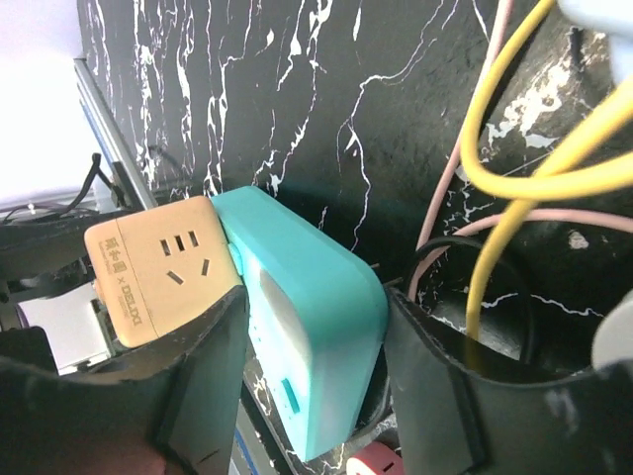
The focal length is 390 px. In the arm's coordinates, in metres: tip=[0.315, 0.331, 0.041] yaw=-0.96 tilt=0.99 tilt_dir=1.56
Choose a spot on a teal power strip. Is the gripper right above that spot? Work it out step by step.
Teal power strip: pixel (317, 299)
Spot straight below the gripper: (315, 292)
Gap right in the picture ≈ 0.022 m
Gap up in the picture ≈ 0.012 m
Picture right, in the arm's axes = (cos(yaw), sin(yaw)) = (cos(-0.96), sin(-0.96)) = (0.574, -0.819)
Picture up, in the arm's axes = (-sin(yaw), cos(yaw)) = (0.819, 0.574)
Move = gap right · picture right + gap up · picture up = 0.022 · (0.574, -0.819) + 0.012 · (0.819, 0.574) = (0.022, -0.011) m
Target = tip + move = (0.315, 0.331) + (0.022, -0.011) = (0.337, 0.320) m
Distance to move = √(0.022² + (-0.011)²) = 0.025 m
Lined up (within 0.02 m)? 0.025 ≥ 0.02, so no
